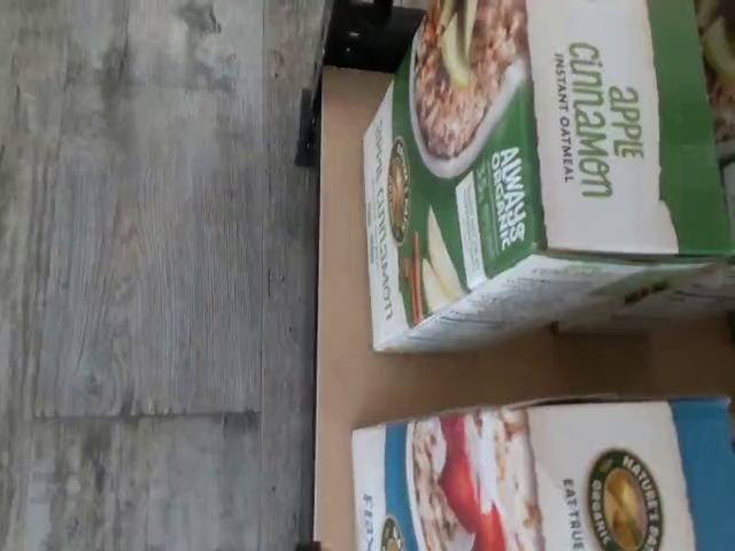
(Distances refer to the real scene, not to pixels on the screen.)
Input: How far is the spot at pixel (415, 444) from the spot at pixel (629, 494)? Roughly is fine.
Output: 4 in or so.
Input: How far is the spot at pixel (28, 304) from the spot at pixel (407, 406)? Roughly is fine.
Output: 10 in or so.
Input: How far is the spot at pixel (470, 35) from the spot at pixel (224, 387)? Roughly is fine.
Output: 11 in or so.
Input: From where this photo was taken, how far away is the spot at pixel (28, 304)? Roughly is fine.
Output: The depth is 17 in.
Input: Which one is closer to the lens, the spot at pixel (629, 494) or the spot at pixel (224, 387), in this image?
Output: The nearer one is the spot at pixel (629, 494).
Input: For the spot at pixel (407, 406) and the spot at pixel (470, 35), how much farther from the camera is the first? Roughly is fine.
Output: The spot at pixel (407, 406) is 6 in farther back.
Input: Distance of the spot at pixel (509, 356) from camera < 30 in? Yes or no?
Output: Yes.
